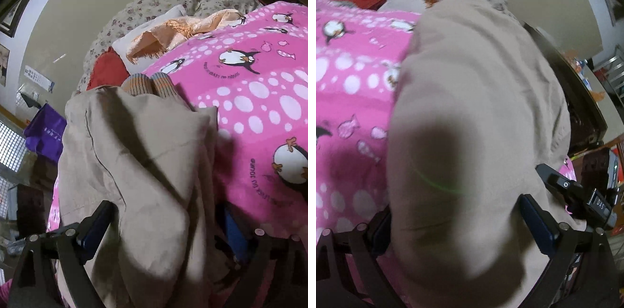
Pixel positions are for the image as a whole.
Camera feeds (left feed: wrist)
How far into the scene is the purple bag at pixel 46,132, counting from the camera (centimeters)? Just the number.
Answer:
62.3
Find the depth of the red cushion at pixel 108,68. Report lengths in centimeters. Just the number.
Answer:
65.2
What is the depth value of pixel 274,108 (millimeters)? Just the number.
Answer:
86
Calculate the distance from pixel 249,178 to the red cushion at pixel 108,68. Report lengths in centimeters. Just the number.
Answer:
79.9
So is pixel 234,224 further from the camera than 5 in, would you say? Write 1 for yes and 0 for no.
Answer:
0
